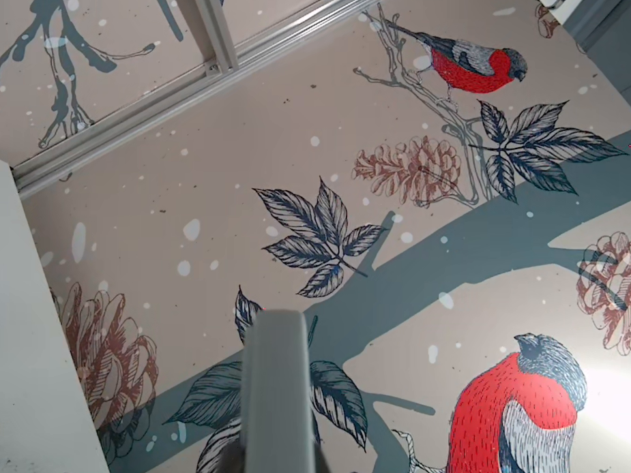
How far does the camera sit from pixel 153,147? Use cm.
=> 78.9 centimeters
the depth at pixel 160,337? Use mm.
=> 737 millimeters
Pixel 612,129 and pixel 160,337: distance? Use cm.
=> 77.0 centimeters
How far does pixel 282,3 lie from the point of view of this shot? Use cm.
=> 76.2 centimeters
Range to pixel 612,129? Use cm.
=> 75.1 centimeters
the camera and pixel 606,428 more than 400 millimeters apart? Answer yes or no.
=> yes
